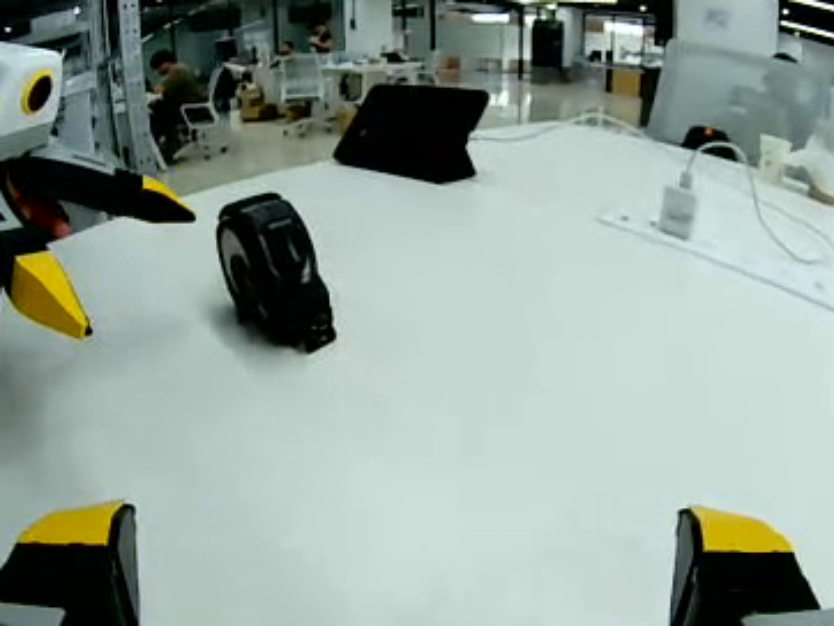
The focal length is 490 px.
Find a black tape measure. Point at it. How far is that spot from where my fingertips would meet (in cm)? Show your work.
Where the fingertips would meet: pixel (422, 496), depth ≈ 12.5 cm
Black tape measure: pixel (266, 249), depth ≈ 28.9 cm
Forward = object depth - fingertip depth = 28.9 - 12.5 = 16.4 cm
Right of the fingertips ≈ -9.0 cm
Down from the fingertips ≈ -7.6 cm
Distance = √(forward² + right² + down²) = √(16.4² + (-9.0)² + (-7.6)²) = 20.2 cm
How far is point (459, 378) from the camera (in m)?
0.276
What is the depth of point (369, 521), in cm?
18.9
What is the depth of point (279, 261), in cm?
29.3
